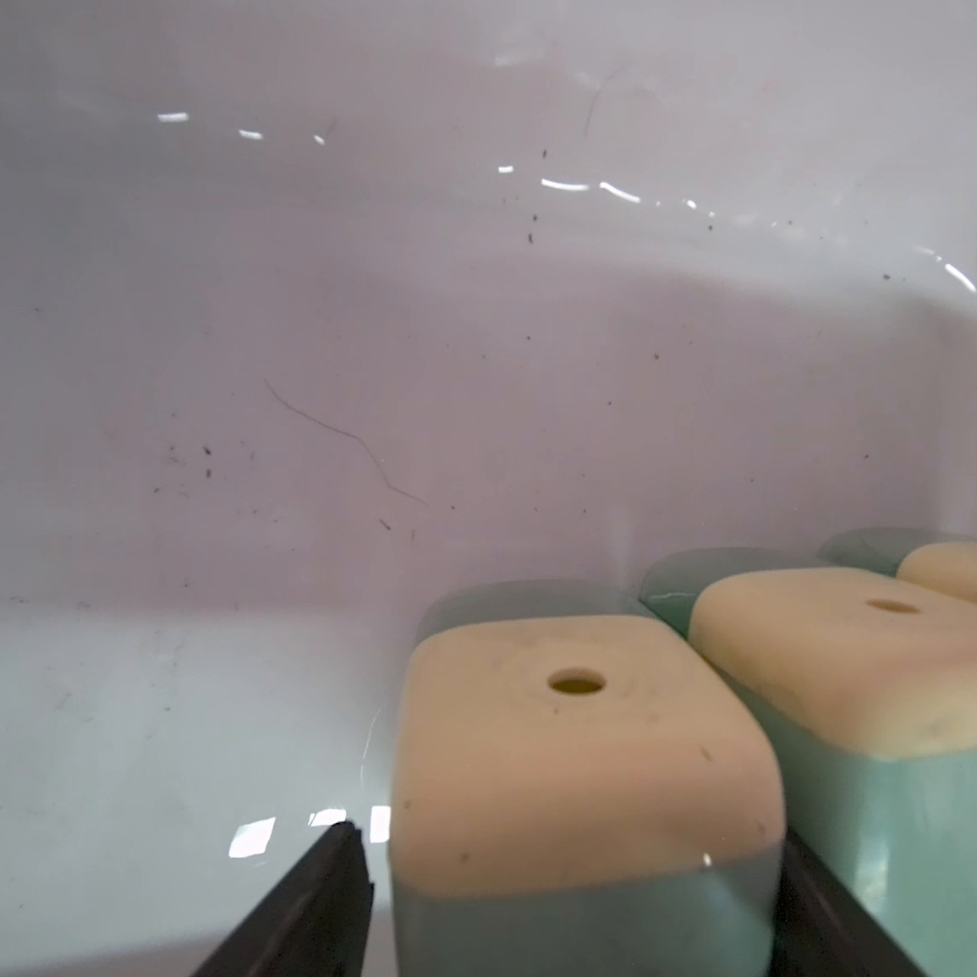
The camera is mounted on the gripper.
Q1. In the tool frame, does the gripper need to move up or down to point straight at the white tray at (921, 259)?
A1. up

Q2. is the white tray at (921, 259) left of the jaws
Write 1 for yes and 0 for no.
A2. 0

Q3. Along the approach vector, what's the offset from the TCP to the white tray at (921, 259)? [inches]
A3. 4.5 in

